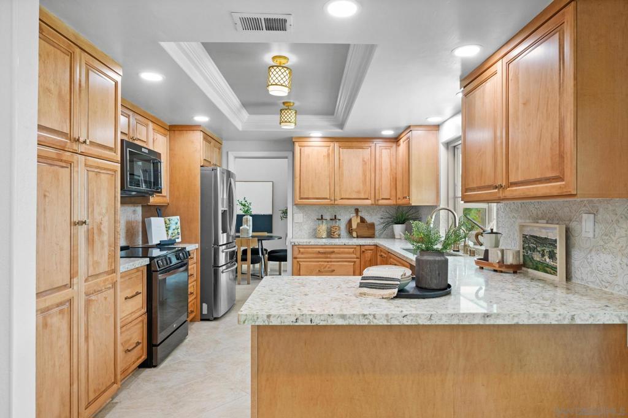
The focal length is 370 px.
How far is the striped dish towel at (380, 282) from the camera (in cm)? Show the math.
Endpoints: (358, 282), (400, 282)
Physical size ≈ 20.1 cm
Size in pixels = 400 - 358 = 42 px
Depth = focal length × physical size / size in pixels = 370 × 20.1 / 42 = 177.1 cm
